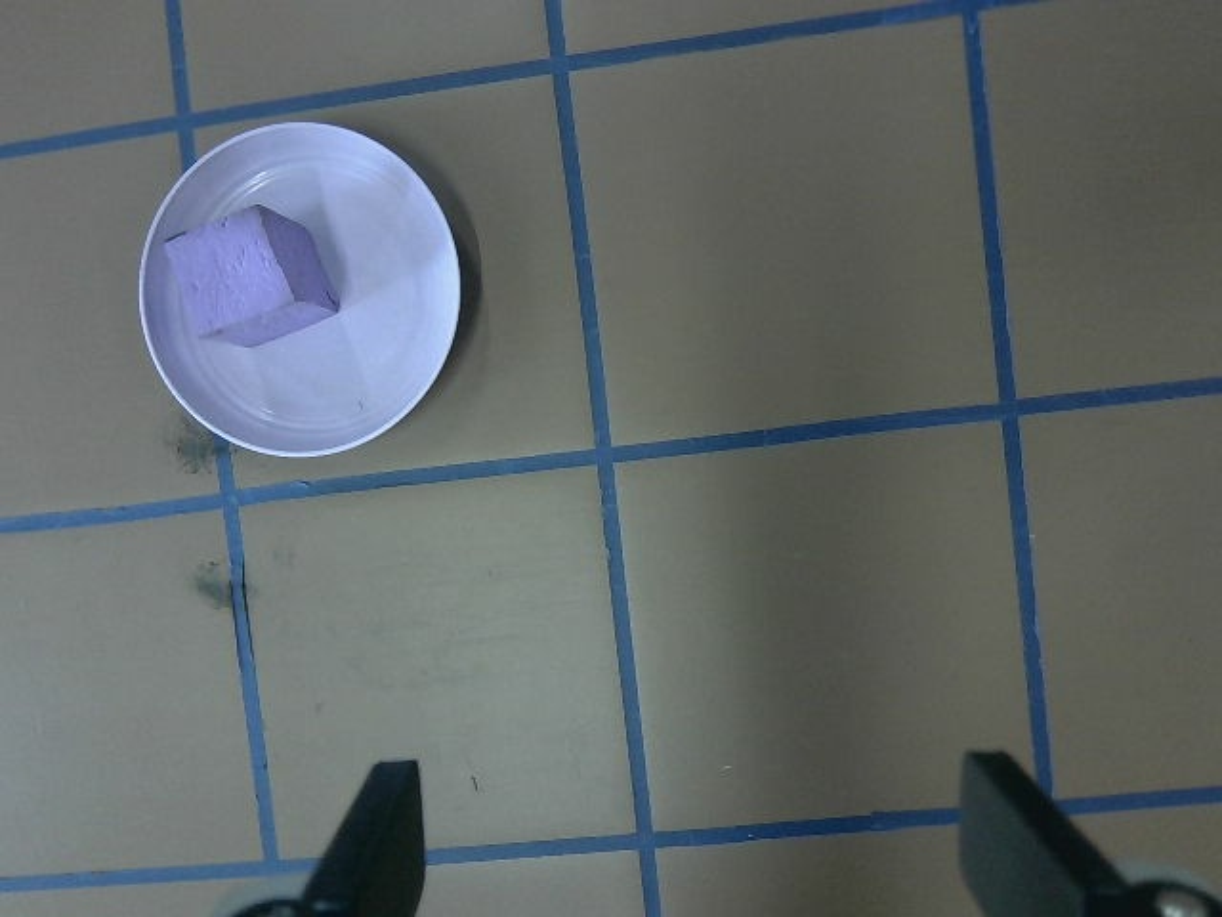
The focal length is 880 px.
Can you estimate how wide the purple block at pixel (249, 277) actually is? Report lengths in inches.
3.3 in
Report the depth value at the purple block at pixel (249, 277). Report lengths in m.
0.490 m
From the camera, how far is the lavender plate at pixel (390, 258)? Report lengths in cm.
54.3 cm
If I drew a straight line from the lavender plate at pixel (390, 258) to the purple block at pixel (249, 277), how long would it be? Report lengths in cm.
8.7 cm
